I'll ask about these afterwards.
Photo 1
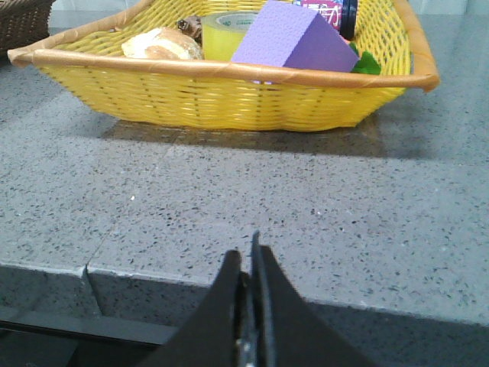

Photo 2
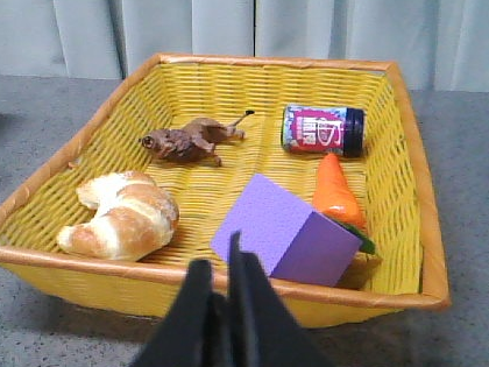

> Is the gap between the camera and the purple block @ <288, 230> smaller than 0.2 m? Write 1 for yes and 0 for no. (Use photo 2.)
0
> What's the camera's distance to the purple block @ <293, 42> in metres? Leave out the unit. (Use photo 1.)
0.254
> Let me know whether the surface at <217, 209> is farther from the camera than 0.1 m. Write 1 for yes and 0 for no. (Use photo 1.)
1
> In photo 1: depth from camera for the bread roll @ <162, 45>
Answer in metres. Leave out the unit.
0.328
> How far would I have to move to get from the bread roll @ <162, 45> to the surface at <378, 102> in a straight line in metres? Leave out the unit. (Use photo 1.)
0.188
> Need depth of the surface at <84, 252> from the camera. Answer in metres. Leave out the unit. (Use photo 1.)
0.200
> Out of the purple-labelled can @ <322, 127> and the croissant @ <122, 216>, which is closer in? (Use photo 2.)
croissant
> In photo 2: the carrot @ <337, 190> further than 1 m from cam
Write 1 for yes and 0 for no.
0
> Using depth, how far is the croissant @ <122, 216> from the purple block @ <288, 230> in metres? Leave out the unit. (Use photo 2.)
0.127
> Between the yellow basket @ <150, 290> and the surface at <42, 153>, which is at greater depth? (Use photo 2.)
surface at <42, 153>
